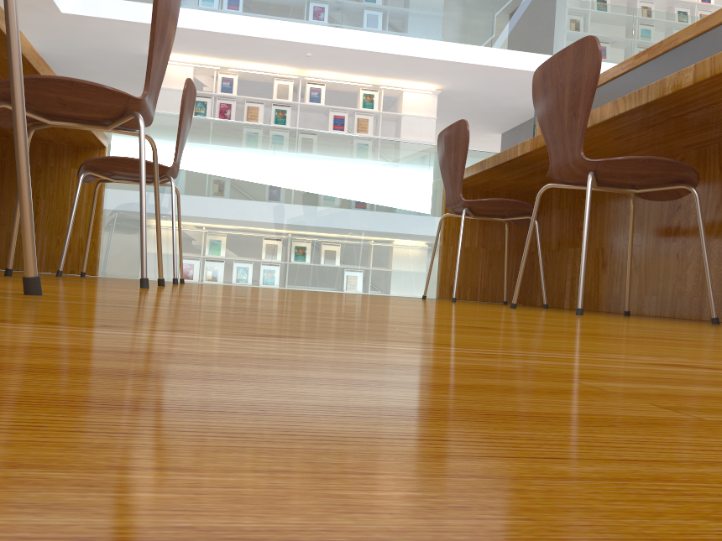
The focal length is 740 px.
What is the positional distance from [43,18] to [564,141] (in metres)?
7.76

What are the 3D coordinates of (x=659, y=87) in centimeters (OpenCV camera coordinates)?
(75, -46, 189)

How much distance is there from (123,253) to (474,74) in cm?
677

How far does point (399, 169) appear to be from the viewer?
12.0ft

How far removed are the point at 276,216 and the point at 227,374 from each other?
130 inches

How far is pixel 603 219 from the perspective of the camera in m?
3.03

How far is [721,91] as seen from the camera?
5.86 feet

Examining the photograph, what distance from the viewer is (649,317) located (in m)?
2.25

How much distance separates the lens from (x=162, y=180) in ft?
8.28

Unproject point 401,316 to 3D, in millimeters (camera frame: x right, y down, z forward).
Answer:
(47, 53, 856)

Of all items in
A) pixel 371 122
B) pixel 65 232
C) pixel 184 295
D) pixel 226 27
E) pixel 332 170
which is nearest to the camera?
pixel 184 295

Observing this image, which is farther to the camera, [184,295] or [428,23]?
[428,23]

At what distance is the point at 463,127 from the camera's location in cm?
278

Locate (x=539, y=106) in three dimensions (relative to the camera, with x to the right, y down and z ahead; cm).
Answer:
(50, -46, 210)

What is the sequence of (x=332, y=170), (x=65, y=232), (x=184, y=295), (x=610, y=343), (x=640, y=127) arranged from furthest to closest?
(x=332, y=170) > (x=65, y=232) > (x=640, y=127) > (x=184, y=295) > (x=610, y=343)

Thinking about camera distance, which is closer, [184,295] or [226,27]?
[184,295]

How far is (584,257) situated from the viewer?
1787 millimetres

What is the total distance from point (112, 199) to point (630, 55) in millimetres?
7781

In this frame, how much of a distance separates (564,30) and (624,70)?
6.59 metres

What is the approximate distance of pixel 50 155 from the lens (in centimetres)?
316

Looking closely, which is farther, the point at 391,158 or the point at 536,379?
the point at 391,158

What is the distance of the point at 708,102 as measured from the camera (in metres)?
1.89

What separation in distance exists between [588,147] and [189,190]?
1.79m
